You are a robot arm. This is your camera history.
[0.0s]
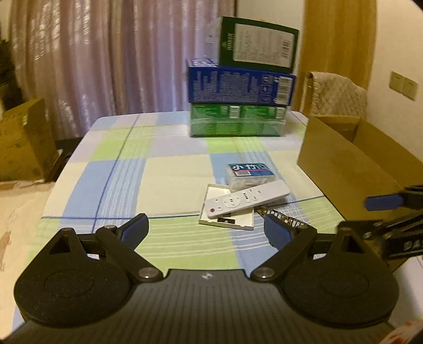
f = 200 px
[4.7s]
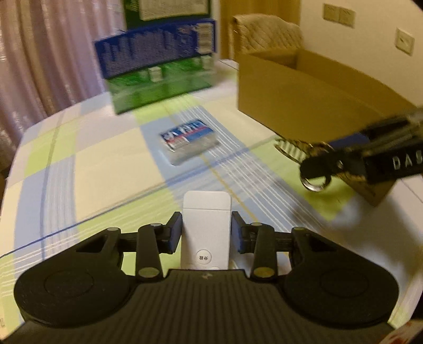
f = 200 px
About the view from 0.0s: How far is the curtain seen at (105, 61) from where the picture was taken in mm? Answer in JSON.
{"result_mm": 1116}
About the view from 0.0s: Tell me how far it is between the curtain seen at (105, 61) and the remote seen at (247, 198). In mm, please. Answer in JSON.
{"result_mm": 1383}
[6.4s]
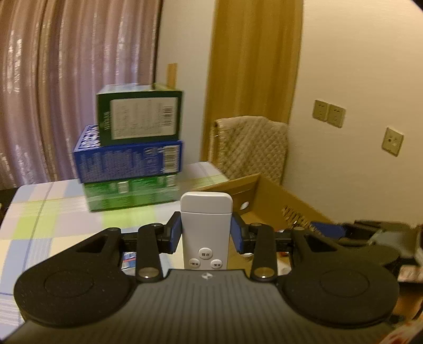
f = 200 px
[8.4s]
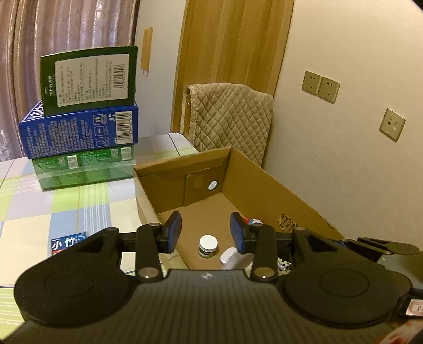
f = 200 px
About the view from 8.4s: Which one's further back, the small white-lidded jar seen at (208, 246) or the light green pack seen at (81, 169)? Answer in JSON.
{"result": "light green pack"}
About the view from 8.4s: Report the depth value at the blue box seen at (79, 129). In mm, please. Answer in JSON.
{"result_mm": 342}
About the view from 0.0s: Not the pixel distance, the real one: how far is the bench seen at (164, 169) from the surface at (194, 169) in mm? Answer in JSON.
{"result_mm": 62}
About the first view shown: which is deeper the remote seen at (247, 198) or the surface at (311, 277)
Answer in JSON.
{"result": "remote seen at (247, 198)"}
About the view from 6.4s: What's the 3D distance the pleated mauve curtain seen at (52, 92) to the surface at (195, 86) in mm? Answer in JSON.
{"result_mm": 1030}
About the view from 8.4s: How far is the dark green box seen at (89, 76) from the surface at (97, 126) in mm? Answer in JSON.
{"result_mm": 106}
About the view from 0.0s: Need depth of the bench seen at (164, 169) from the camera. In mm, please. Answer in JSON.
{"result_mm": 404}
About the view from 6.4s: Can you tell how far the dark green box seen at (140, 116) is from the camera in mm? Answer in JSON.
{"result_mm": 420}
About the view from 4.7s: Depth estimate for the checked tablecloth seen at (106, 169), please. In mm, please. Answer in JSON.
{"result_mm": 296}
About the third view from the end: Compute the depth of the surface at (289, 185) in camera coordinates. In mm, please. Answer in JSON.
{"result_mm": 262}
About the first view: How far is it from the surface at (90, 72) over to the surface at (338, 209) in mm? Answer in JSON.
{"result_mm": 1598}
